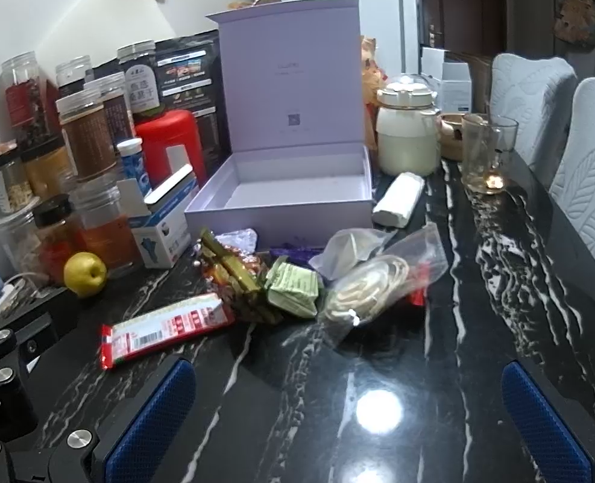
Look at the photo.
How far is pixel (x=371, y=281) from me, looking through this camera in cm? Format: JSON
Answer: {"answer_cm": 29.4}
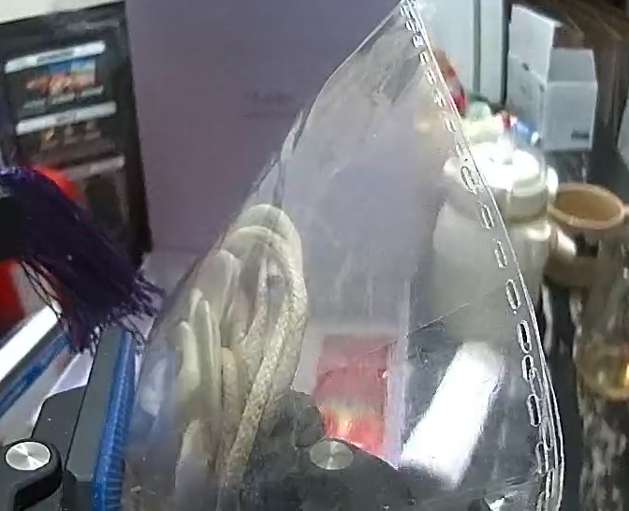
How far is pixel (x=147, y=65) from me, looking through this camera in cm? Format: JSON
Answer: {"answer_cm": 42.2}
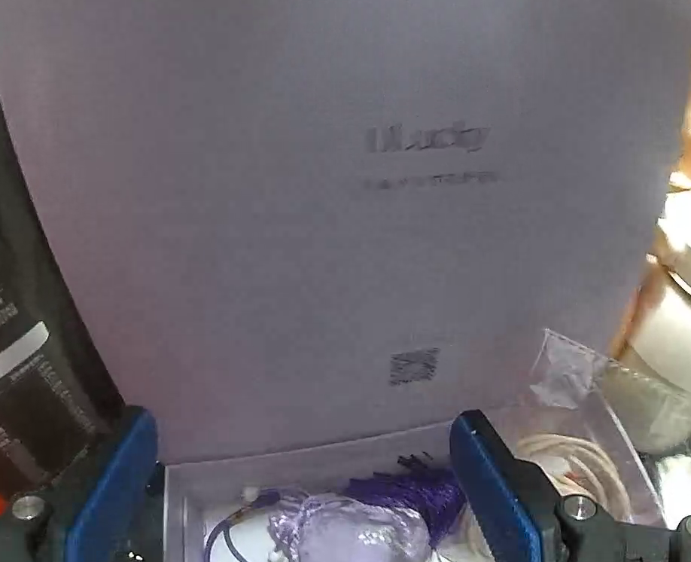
How far is pixel (x=41, y=97) from me, looking through this camera in cm? Format: JSON
Answer: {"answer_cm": 6.8}
